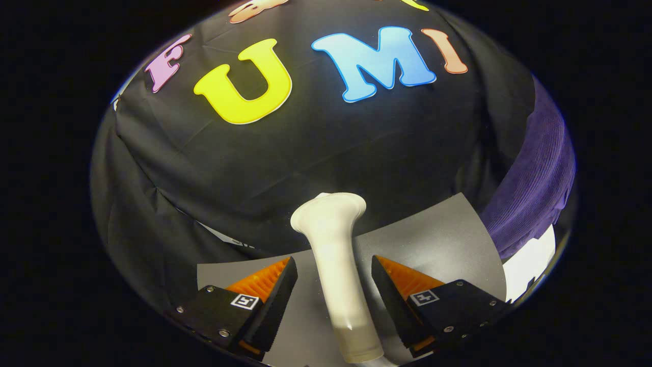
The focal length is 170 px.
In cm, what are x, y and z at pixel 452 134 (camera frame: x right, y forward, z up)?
(57.6, 59.0, 30.3)

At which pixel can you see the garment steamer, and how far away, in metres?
[336, 265], 0.155 metres

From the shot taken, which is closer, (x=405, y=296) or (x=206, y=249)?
(x=405, y=296)

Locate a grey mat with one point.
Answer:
(449, 239)

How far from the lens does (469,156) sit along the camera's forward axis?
0.713 meters

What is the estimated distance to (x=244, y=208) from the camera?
0.651 m

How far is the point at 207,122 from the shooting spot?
392 millimetres

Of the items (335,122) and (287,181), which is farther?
(287,181)

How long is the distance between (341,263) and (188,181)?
0.653m

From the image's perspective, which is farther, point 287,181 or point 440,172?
point 440,172

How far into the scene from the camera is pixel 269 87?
396 mm

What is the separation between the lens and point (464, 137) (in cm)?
61.4

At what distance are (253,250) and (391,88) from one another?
1.023 metres

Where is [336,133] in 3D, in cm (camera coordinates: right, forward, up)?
(2.1, 56.1, 23.2)

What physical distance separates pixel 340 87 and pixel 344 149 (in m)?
0.267

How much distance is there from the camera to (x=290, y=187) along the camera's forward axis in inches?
26.57

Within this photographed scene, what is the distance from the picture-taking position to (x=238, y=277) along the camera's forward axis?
0.688 feet

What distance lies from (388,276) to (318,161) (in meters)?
0.572

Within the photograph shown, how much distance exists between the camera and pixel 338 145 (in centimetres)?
59.7

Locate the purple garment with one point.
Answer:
(535, 188)
